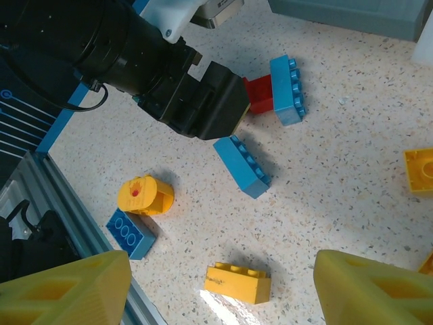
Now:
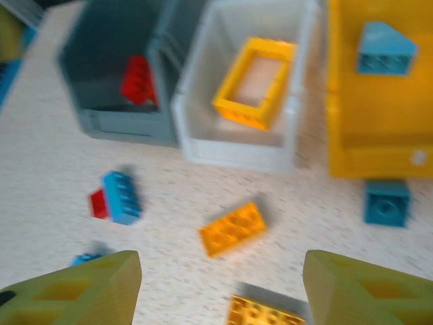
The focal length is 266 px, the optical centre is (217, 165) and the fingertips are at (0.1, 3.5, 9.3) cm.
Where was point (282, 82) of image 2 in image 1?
out of view
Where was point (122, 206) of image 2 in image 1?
[292, 99]
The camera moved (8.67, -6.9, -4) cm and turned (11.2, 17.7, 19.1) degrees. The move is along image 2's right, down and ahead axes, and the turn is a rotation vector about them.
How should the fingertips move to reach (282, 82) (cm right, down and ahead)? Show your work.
Same point in image 1: out of view, so can't triangulate
Depth by eye: about 28.4 cm
Right of the camera = (x - centre x) * depth / focal length = (282 - 217) * 28.4 / 266 = 6.9 cm
Down from the camera = (y - centre y) * depth / focal length = (82 - 165) * 28.4 / 266 = -8.9 cm
From the fingertips = (right, down, depth) - fingertips = (6.9, -8.9, 28.4) - (0.1, 3.5, 9.3) = (6.8, -12.4, 19.1) cm
If I closed now, would that point be between the fingertips? no
